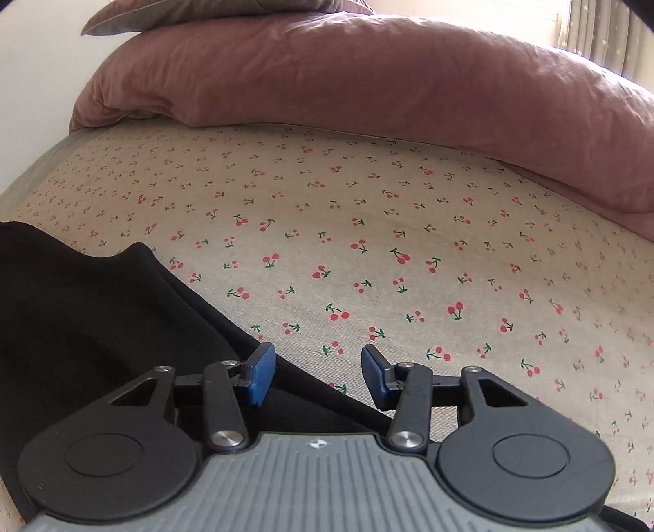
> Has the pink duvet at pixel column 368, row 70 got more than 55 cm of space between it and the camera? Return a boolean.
False
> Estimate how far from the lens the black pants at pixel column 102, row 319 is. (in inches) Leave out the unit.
7.6
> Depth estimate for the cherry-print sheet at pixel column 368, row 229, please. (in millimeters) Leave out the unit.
276
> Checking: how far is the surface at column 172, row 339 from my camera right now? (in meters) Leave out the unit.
0.182
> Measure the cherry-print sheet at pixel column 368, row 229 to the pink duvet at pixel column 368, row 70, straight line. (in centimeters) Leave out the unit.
21.4
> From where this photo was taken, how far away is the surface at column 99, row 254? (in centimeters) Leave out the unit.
28.2
